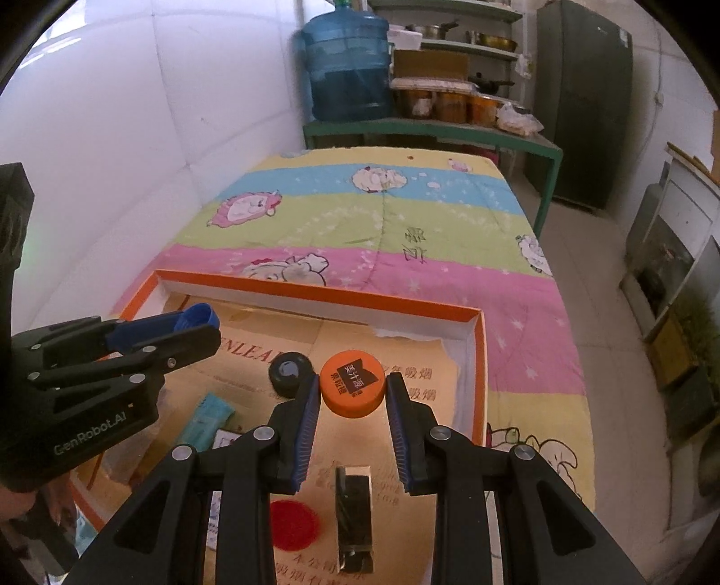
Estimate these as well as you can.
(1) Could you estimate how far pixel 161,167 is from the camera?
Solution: 0.30 metres
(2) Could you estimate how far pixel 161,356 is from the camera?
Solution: 0.10 metres
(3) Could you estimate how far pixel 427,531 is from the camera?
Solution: 0.11 metres
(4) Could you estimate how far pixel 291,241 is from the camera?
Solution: 0.29 metres
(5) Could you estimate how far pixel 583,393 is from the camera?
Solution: 0.15 metres
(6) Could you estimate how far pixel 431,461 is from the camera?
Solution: 0.07 metres
